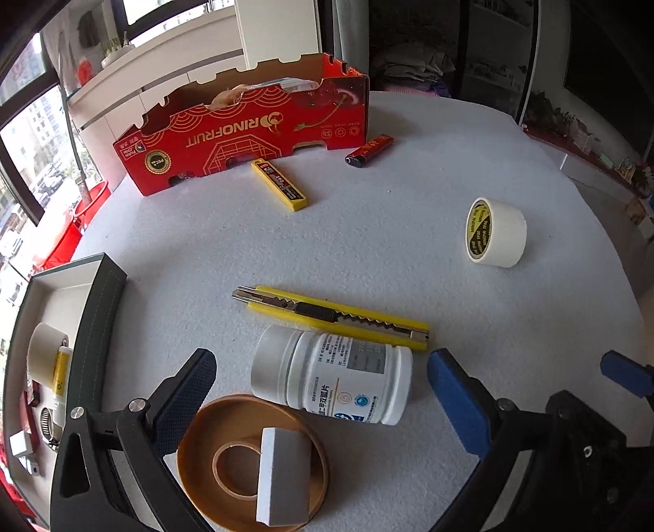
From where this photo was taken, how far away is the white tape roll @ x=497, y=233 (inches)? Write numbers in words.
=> Five inches
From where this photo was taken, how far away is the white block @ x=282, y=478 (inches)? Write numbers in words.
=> Three inches
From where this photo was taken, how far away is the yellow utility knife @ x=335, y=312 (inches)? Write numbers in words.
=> Six inches
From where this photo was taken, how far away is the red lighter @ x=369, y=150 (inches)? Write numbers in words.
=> Nine inches
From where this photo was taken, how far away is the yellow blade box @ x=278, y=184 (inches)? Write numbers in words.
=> Eight inches
